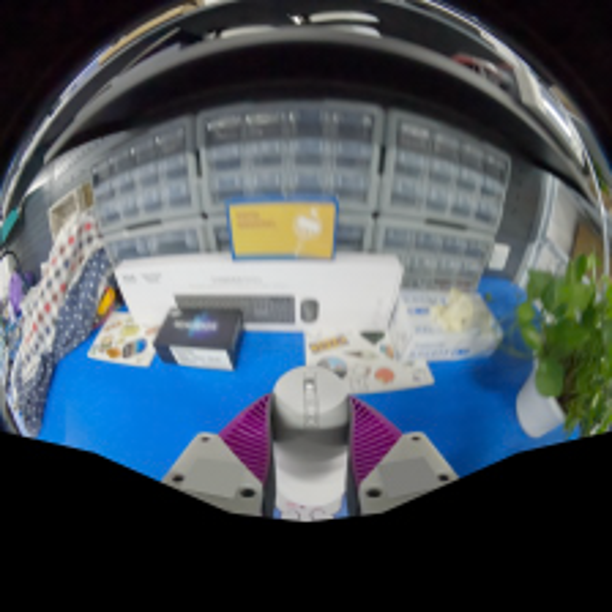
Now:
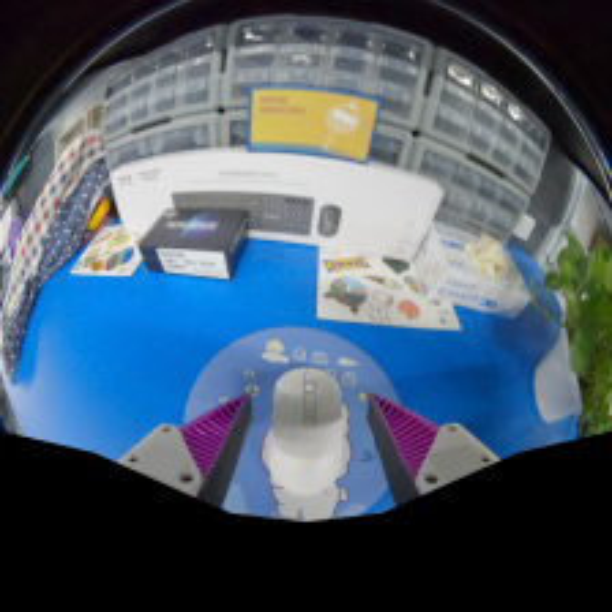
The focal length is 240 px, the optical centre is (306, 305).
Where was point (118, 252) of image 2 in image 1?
[132, 342]
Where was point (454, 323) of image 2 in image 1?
[427, 378]
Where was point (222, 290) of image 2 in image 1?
[229, 379]
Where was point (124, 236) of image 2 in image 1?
[134, 326]
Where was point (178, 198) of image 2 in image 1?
[180, 298]
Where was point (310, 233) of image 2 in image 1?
[295, 322]
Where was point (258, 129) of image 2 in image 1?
[239, 242]
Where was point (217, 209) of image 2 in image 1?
[214, 308]
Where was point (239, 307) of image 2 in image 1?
[243, 392]
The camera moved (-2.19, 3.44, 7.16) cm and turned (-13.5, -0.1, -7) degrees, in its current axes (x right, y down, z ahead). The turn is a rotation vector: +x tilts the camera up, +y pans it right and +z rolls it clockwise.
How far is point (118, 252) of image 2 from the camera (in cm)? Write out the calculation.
Match in image 1: (132, 342)
Lens distortion: too large to triangulate
Estimated depth ≈ 32.1 cm
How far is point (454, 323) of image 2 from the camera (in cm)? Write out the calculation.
Match in image 1: (427, 378)
Lens distortion: too large to triangulate
Estimated depth ≈ 29.5 cm
